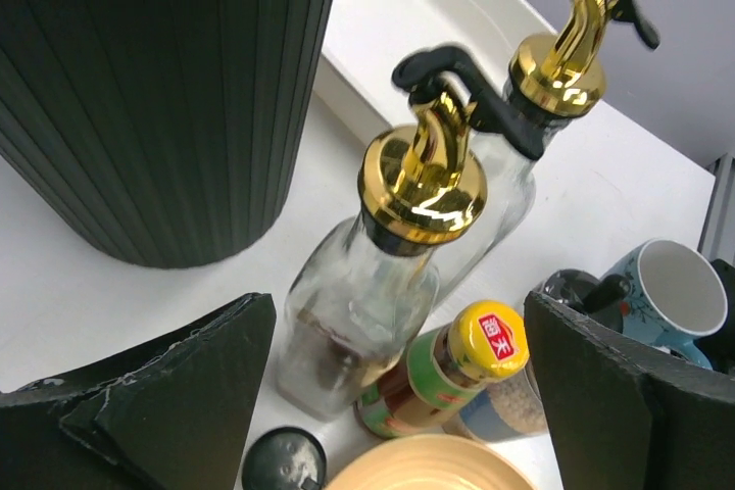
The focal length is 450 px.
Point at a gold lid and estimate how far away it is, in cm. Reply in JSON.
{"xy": [423, 191], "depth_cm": 11.4}
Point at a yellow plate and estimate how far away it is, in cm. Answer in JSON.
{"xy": [435, 461], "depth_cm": 31.8}
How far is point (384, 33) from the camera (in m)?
0.545
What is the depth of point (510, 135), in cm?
10.0
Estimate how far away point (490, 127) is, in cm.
10.0
